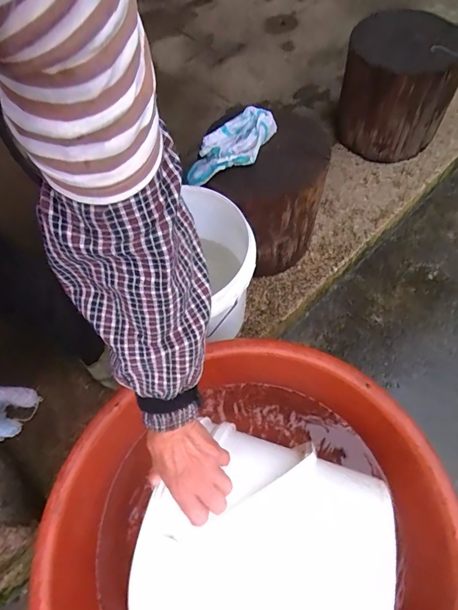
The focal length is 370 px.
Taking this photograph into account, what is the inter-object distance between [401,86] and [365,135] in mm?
198

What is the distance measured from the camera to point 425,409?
83.0 centimetres

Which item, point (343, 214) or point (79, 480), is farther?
point (343, 214)

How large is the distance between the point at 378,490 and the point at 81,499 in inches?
15.70

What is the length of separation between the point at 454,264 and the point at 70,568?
1.055m

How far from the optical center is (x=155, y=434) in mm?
405

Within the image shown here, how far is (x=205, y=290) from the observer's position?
331 mm

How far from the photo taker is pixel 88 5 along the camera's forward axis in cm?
16.3

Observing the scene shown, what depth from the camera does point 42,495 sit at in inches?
27.05

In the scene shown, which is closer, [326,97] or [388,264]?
[388,264]

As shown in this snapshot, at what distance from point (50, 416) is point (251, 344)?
18.55 inches

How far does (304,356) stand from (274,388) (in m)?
0.123

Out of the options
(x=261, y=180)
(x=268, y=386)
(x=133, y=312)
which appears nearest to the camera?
(x=133, y=312)

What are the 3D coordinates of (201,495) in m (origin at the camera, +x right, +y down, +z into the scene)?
(-0.030, 0.202, 0.395)

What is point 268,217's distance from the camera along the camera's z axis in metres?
0.762

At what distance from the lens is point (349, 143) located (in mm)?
1112

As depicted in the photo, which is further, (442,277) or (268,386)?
(442,277)

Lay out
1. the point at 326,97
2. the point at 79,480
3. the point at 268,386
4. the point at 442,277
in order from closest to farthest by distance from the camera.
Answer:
the point at 79,480 < the point at 268,386 < the point at 442,277 < the point at 326,97

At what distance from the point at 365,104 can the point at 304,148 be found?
38.8cm

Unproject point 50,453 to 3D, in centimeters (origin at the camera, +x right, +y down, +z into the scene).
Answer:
(-34.6, 28.8, 72.1)

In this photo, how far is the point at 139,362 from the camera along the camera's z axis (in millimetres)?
310

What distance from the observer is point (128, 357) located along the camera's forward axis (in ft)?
1.007

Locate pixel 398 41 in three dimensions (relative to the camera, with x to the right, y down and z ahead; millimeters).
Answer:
(381, -594, 839)
